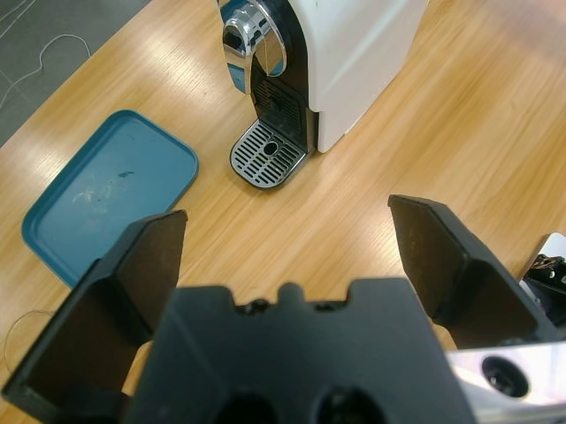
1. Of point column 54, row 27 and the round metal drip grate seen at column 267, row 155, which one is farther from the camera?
Point column 54, row 27
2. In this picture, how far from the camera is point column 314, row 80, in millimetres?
Approximately 210 mm
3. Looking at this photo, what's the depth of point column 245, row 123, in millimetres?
Approximately 375 mm
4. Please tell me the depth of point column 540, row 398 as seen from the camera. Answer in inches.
Approximately 1.6 in
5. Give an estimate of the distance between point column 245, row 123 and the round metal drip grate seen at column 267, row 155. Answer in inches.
Approximately 3.1 in
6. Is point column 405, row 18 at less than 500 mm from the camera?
Yes
